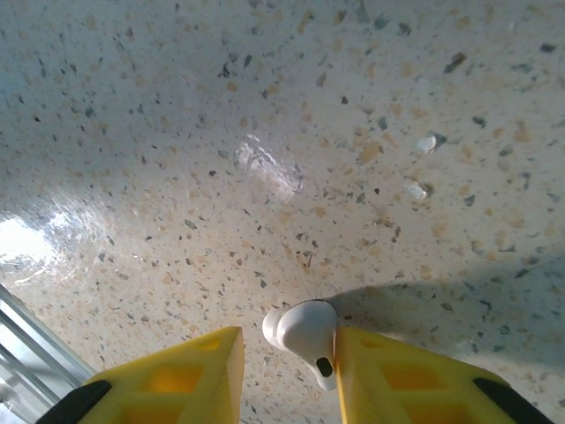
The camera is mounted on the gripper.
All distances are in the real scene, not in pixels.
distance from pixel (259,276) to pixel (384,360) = 46 millimetres
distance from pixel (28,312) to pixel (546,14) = 219 millimetres
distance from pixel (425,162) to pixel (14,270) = 181 millimetres
